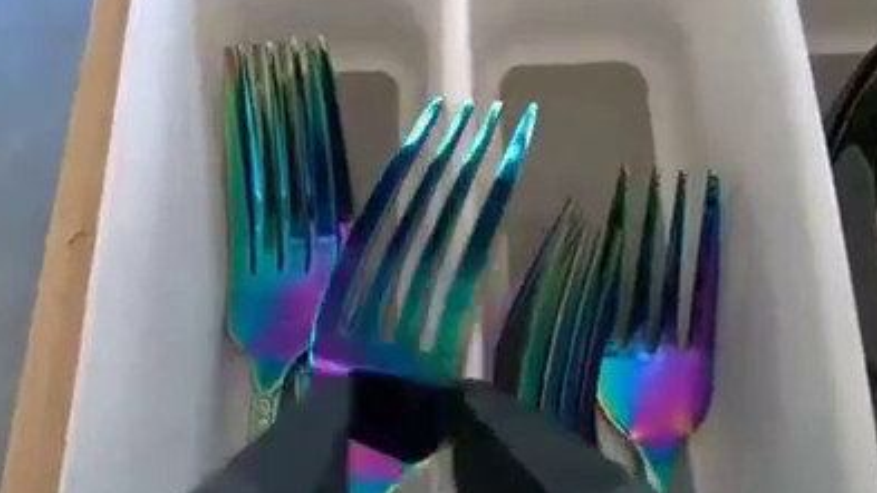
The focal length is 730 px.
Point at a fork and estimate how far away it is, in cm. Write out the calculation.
Position in the image: (654, 378)
Opposite edges: (617, 326), (713, 336)
Size in the image = sqrt((713 - 617)**2 + (336 - 326)**2) = 97 px
Real size ~ 1.7 cm
Distance = focal length * real size / size in the image = 730 * 1.7 / 97 = 12.8 cm
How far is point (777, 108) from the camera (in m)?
0.129
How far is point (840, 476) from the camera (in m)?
0.111
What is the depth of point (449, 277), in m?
0.122
